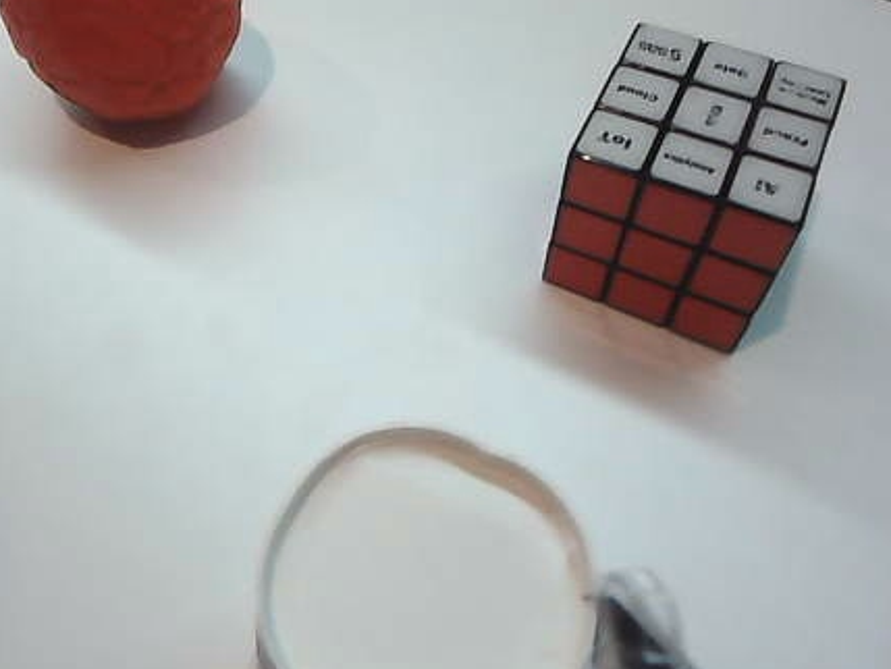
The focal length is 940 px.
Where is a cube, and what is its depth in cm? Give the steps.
Position in the image: (696, 154)
Edges: (642, 319), (733, 47)
Size in the image = √((733 − 642)² + (319 − 47)²) = 287 px
True size ≈ 7.9 cm
Depth = focal length × true size / size in the image = 940 × 7.9 / 287 = 25.9 cm
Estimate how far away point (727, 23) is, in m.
0.353
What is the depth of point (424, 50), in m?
0.348
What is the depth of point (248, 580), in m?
0.233
